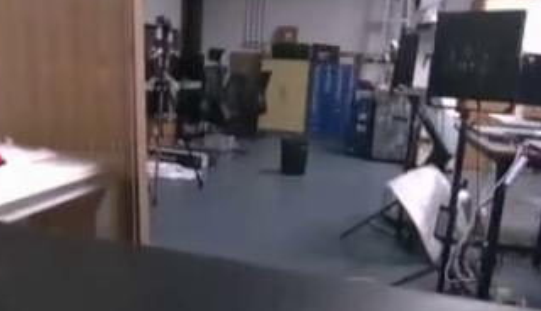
Along the viewing direction, how far away is pixel (188, 173), in m? A rough figure will do. -> ~5.0 meters
Identify the one closer to the camera: pixel (291, 100) or pixel (431, 19). -> Pixel (431, 19)
What distance separates pixel (81, 95) from the camera, in m? A rough figure will do. -> ~1.6 meters
What is the true 3D distance from pixel (5, 130) to pixel (188, 173), in m? A rough figure will do. -> ~3.4 meters
At what distance from the camera does pixel (193, 27) appear, in m? A rough figure will do. -> ~8.3 meters
